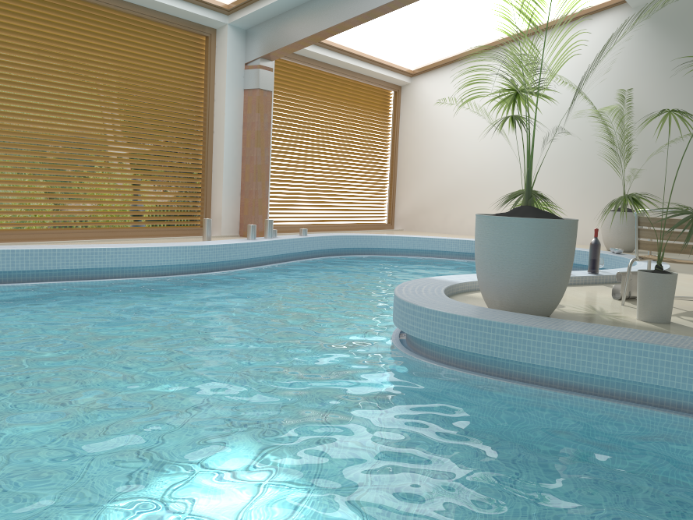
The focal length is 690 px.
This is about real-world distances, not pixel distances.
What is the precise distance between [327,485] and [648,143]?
11079mm

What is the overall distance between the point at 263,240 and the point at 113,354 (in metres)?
4.89

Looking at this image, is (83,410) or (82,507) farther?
(83,410)

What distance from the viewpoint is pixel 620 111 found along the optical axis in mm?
11363

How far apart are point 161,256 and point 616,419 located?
17.5 feet

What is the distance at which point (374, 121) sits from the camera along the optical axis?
46.4ft

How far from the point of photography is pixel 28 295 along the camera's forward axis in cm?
596

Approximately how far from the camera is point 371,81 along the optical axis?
13.5 meters

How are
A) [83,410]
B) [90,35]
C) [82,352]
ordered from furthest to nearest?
[90,35] > [82,352] > [83,410]

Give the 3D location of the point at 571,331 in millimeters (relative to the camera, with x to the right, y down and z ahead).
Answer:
(1178, 375, 3596)

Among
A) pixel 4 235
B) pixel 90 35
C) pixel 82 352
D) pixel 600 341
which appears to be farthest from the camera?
pixel 90 35

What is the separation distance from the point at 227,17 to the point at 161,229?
3.17 meters

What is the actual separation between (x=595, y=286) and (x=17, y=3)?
6968 mm

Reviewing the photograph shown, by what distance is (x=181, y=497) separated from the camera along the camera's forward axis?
2253 millimetres

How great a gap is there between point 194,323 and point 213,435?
2.32 metres

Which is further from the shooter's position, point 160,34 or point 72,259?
point 160,34

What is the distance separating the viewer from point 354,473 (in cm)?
250

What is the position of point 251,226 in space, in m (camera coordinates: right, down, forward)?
(-1.21, -0.43, 8.81)

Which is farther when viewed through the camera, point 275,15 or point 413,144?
point 413,144

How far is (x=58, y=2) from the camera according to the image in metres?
8.29

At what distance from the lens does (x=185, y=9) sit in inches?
364

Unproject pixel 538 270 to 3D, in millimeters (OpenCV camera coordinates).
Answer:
(1186, 67, 4251)

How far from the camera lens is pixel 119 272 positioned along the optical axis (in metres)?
7.22
